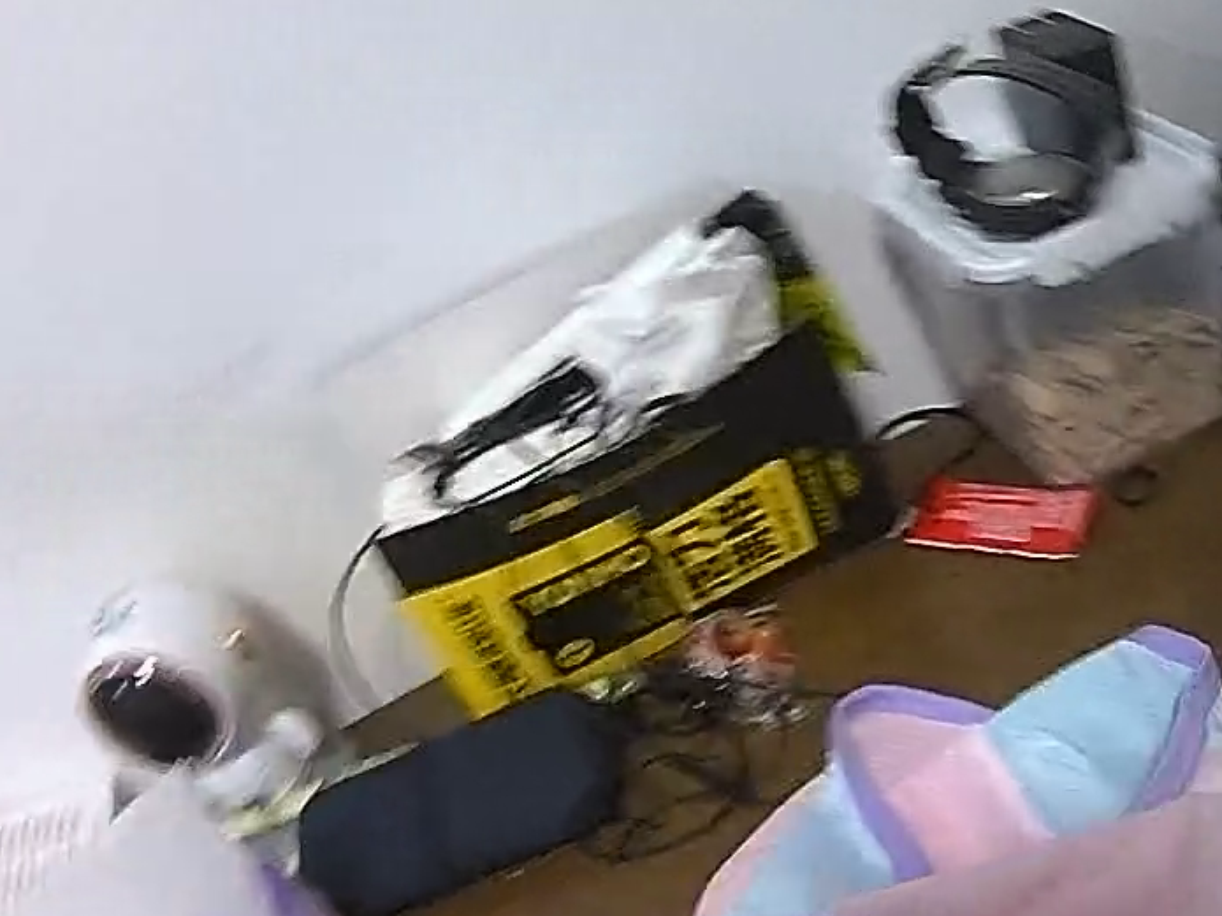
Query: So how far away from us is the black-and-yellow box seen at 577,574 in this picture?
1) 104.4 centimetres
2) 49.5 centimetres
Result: 2) 49.5 centimetres
